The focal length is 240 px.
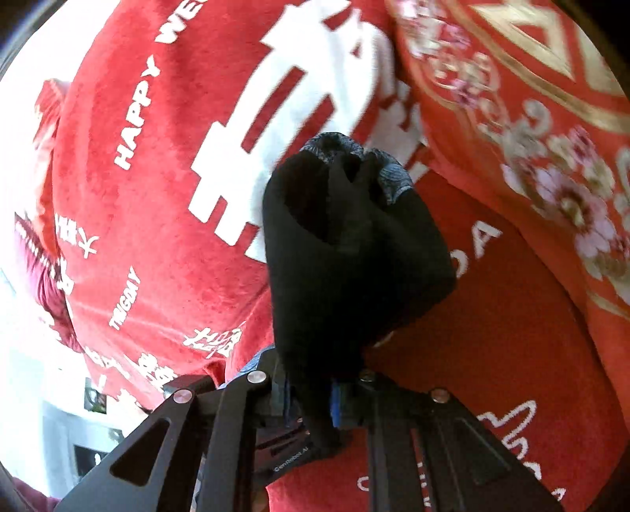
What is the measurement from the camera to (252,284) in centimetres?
35.3

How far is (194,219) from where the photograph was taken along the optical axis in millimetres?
288

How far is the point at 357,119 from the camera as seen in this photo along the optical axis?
193 mm

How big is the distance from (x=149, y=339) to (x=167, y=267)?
1.040 feet

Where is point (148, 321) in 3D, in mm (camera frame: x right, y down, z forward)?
(-373, 124, 456)

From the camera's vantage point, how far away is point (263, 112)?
0.209 m

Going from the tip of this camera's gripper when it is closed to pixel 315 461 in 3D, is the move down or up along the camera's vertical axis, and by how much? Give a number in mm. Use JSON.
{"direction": "down", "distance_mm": 135}

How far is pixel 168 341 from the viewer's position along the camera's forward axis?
512mm

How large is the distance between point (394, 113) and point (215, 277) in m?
0.314

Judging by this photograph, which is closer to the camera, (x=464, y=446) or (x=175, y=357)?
(x=464, y=446)

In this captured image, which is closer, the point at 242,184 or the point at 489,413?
the point at 489,413

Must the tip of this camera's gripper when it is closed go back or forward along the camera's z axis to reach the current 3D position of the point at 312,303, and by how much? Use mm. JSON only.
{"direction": "back", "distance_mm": 53}

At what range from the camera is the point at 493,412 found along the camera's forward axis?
105 millimetres

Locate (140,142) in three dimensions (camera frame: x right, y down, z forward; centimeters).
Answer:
(-23.0, -16.8, 23.4)

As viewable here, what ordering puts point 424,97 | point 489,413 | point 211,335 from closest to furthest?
point 489,413
point 424,97
point 211,335

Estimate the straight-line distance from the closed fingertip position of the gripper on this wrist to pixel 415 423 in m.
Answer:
0.077

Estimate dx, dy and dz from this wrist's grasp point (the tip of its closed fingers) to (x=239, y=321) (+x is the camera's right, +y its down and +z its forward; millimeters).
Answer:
(-132, 63, 296)

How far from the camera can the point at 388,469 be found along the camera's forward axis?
0.040 m

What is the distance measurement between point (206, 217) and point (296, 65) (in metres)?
0.210

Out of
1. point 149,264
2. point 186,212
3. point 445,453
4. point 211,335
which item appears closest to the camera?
point 445,453

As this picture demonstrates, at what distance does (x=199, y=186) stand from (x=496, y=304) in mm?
323

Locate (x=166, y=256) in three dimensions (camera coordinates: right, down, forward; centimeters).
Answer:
(-22.5, -1.7, 33.1)

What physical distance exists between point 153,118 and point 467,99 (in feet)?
1.074

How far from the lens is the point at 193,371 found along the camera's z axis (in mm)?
573

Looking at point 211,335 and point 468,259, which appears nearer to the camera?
point 468,259

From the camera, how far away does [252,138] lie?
0.223 meters

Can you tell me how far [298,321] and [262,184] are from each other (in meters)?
0.206
